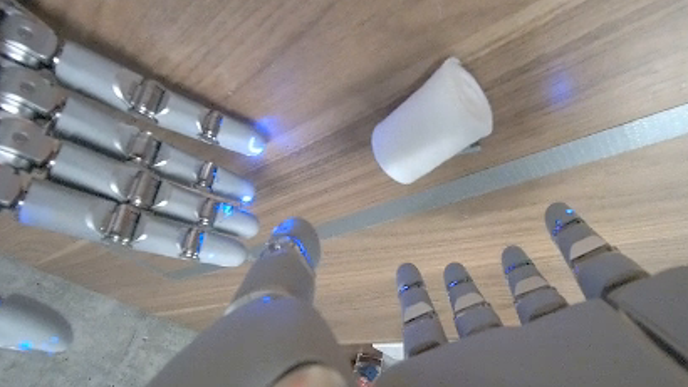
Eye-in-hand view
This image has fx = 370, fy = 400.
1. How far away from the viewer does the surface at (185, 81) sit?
223mm
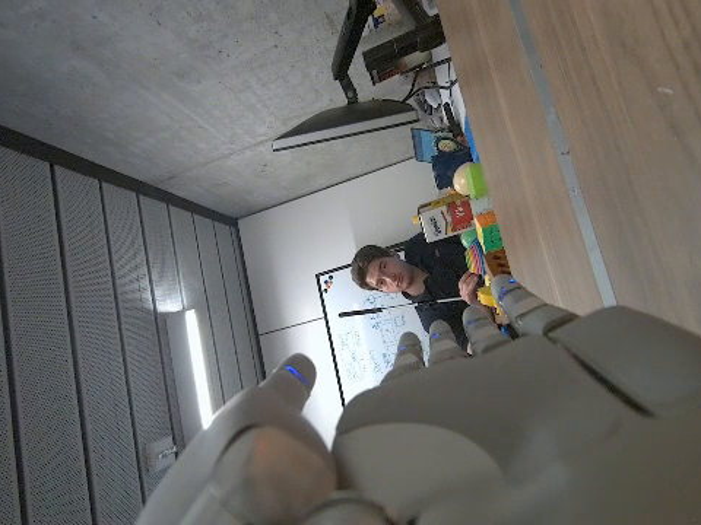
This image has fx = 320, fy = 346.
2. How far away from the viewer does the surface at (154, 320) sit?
1735mm
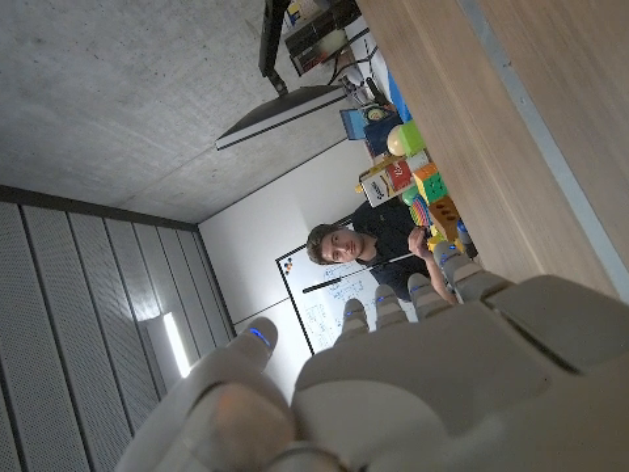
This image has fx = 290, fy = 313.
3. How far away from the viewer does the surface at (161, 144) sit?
1569mm
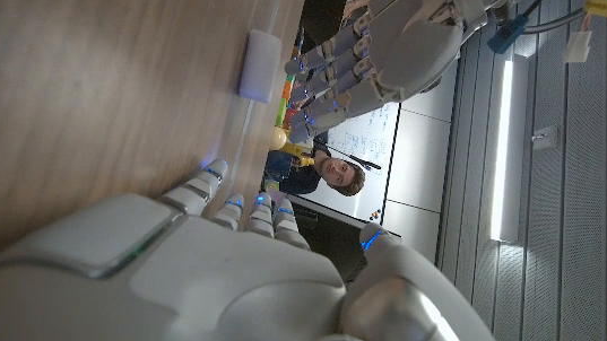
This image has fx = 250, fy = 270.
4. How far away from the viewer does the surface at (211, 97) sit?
181mm
